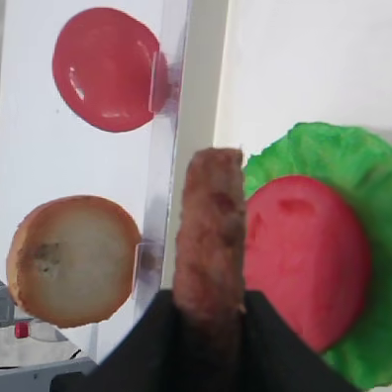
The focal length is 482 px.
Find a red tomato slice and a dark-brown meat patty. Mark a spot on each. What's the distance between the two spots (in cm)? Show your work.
Red tomato slice: at (307, 258), depth ~ 21.0 cm
Dark-brown meat patty: at (210, 236), depth ~ 10.1 cm
Gap in the image plane ~ 4.4 cm
Depth gap = 21.0 - 10.1 = 10.9 cm
Straight-line distance = sqrt(gap in the image plane**2 + depth gap**2) = sqrt(4.4**2 + 10.9**2) = 11.8 cm
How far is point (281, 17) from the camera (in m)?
0.27
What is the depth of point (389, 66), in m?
0.22
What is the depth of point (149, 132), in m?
0.39
